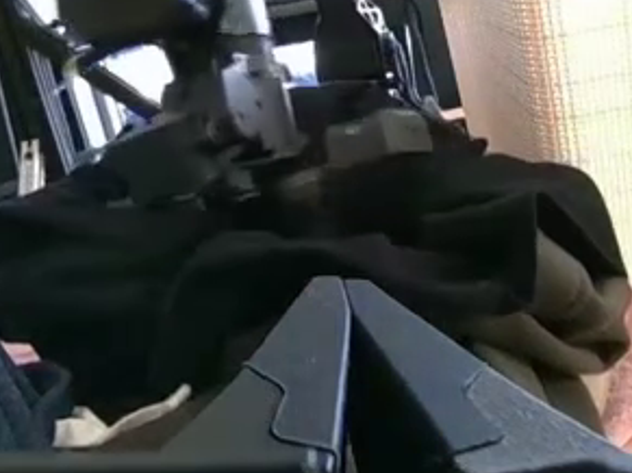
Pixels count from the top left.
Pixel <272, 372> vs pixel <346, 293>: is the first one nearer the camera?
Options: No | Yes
Yes

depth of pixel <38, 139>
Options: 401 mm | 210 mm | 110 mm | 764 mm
764 mm

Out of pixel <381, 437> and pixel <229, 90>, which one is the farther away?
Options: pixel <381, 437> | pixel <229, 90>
pixel <229, 90>

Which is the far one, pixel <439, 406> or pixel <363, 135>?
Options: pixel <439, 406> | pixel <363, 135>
pixel <363, 135>

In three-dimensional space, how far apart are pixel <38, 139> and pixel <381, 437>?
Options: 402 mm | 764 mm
764 mm

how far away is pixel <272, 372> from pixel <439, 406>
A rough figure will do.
17 mm

